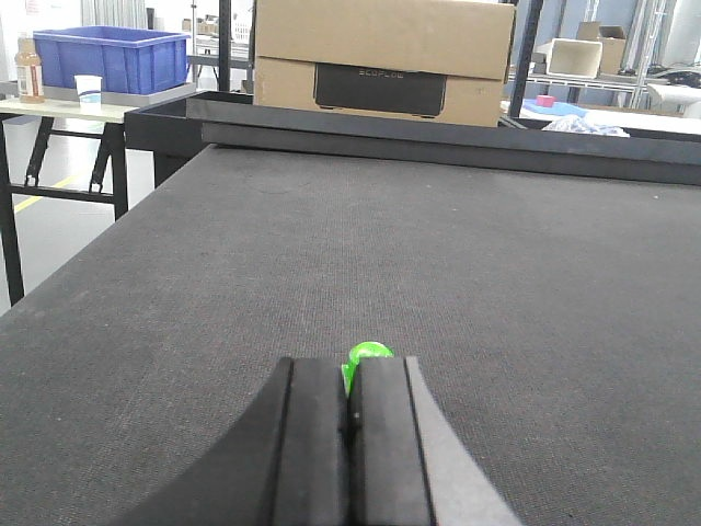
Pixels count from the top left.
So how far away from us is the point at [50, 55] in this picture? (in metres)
About 1.457 metres.
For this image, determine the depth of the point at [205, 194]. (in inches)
About 28.9 inches.
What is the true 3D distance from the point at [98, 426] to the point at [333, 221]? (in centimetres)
About 40.3 centimetres.
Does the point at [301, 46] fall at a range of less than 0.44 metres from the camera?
No.
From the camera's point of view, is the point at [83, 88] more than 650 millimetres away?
Yes.
